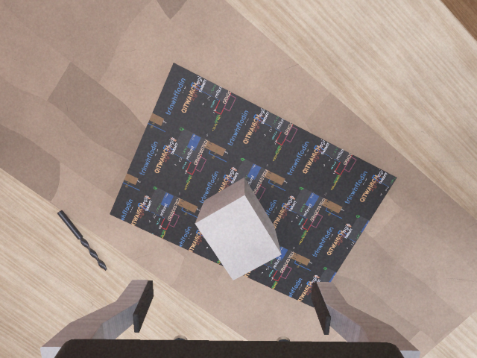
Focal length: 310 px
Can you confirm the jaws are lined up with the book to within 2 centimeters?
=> No.
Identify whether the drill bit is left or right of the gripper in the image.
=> To line up with the drill bit, the gripper must shift left.
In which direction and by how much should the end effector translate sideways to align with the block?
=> Laterally, the block lies away from the gripper tips by 0.3 centimeters right.
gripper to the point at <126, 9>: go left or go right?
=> To line up with the point at <126, 9>, the gripper must shift left.
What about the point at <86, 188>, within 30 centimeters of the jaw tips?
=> Yes.
